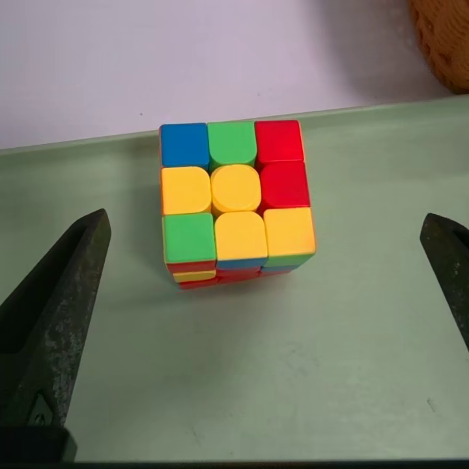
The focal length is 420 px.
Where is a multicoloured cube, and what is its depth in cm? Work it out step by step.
Position in the image: (234, 195)
Endpoints: (162, 207), (309, 199)
Size in the image = sqrt((309 - 162)^2 + (207 - 199)^2) = 147 px
Actual size ≈ 5.5 cm
Distance = focal length * actual size / size in the image = 420 * 5.5 / 147 = 15.7 cm
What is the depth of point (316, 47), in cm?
24.8
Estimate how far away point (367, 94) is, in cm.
24.0
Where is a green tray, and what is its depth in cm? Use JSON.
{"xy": [403, 365], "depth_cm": 19.9}
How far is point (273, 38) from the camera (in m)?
0.247
